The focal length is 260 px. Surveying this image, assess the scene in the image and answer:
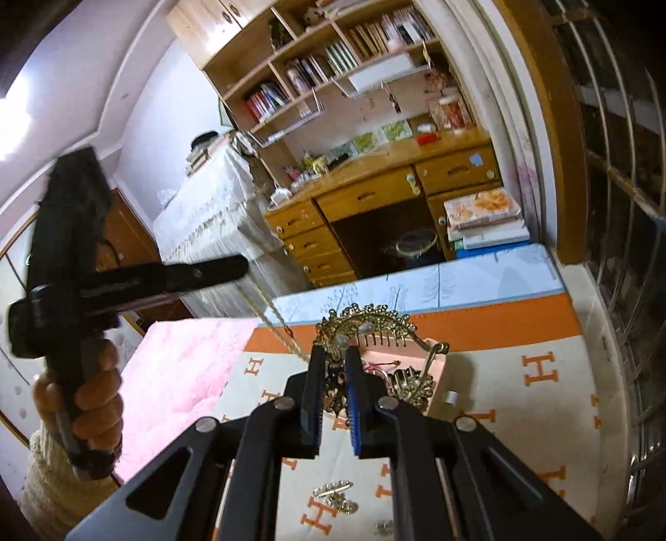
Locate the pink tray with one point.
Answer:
(438, 377)

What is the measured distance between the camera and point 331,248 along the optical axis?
1.35 metres

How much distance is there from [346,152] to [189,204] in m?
1.20

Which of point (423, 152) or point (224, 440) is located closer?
point (224, 440)

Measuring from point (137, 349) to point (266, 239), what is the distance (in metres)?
1.42

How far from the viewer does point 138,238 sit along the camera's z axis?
8.738ft

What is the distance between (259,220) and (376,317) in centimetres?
143.3

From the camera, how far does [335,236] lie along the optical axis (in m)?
1.29

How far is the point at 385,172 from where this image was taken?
959mm

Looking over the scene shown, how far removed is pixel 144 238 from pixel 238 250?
95.39 inches

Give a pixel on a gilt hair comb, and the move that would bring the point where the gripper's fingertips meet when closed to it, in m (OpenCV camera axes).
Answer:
[366, 329], offset (0.018, -0.012, 0.015)

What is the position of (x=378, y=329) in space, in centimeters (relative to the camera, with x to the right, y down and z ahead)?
(2.6, 2.5, 14.5)

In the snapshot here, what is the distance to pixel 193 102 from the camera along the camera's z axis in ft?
4.57

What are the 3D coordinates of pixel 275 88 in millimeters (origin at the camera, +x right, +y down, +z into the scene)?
(-341, -1159, 1126)

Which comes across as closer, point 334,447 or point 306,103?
point 334,447

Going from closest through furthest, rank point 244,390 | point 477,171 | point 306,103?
point 244,390
point 477,171
point 306,103

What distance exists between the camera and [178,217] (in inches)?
69.12

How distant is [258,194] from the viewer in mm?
1415

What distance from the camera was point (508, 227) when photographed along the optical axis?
64.3 centimetres
